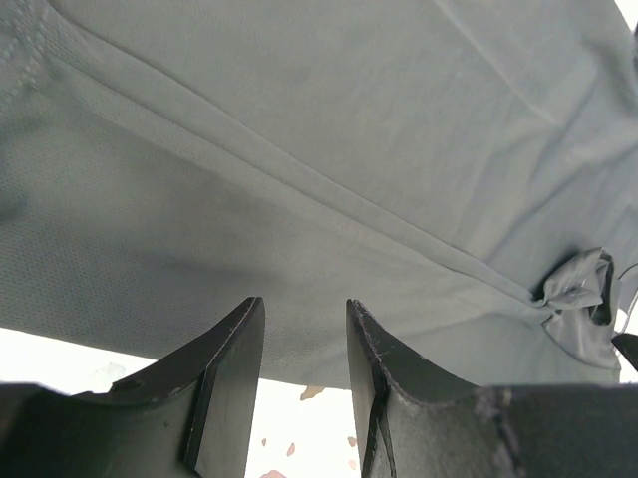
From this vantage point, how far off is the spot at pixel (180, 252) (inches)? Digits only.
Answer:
6.6
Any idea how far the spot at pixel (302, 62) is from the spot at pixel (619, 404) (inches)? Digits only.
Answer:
7.2
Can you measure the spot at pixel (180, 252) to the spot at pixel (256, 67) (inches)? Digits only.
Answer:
3.5
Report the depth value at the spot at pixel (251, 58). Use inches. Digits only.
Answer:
6.7
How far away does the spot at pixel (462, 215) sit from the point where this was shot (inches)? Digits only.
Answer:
10.1
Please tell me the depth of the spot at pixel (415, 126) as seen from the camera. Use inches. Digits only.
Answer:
8.8
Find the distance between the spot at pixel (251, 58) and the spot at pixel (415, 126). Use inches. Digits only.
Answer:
4.0
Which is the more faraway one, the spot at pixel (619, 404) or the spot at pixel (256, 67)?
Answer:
spot at pixel (256, 67)
